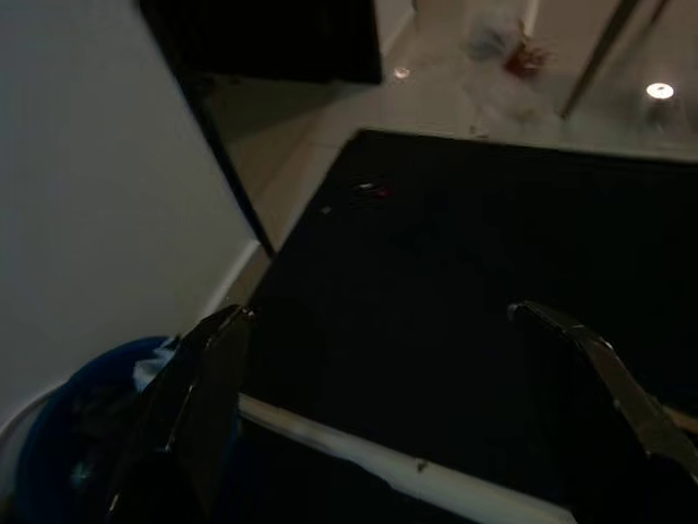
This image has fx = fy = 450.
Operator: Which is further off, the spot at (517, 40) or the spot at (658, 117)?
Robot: The spot at (517, 40).
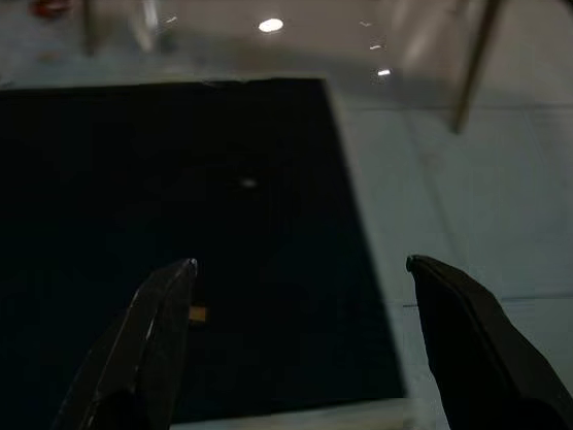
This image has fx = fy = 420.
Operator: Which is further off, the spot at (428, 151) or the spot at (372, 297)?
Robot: The spot at (428, 151).
